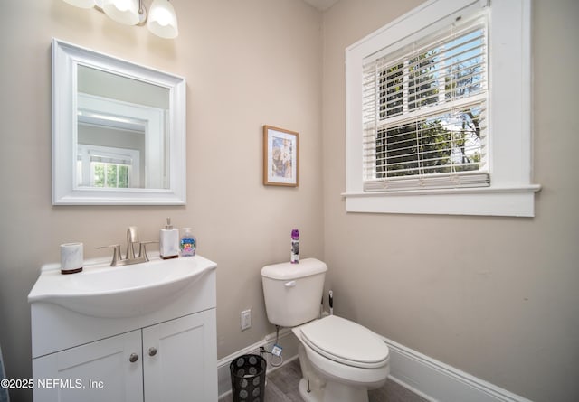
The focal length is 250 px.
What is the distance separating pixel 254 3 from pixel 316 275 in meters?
1.83

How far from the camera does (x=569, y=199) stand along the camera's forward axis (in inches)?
40.6

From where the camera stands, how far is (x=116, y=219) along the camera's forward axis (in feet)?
3.83

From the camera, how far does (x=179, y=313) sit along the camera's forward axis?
3.32ft

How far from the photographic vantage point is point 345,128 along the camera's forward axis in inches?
74.0

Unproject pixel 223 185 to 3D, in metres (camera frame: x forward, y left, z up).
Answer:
(1.51, 0.39, 0.09)

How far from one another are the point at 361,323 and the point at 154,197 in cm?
157

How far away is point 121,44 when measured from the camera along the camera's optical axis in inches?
46.6

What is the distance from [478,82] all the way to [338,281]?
1.50 metres

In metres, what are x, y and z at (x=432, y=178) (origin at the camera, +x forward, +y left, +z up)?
(1.43, -0.82, 0.13)

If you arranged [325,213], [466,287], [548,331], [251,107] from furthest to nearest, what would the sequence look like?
[325,213]
[251,107]
[466,287]
[548,331]

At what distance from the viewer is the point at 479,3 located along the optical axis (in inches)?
48.6

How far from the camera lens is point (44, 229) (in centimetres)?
102

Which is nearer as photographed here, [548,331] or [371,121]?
[548,331]

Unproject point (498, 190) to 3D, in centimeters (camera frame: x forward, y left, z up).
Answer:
(118, -98, 5)

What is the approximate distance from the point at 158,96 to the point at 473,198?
169cm

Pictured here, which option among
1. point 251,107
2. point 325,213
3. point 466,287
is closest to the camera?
point 466,287

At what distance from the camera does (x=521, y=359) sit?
115 cm

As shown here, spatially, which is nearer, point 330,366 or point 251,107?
point 330,366

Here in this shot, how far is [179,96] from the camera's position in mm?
1321

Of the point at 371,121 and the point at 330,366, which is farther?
the point at 371,121

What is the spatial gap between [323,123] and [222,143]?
0.92 metres

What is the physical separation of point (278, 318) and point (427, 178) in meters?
1.22
